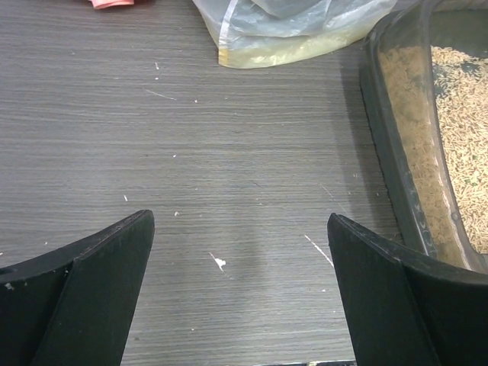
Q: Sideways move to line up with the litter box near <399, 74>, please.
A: My estimate is 0.155 meters right.
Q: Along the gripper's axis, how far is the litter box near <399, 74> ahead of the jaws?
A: Roughly 0.189 meters.
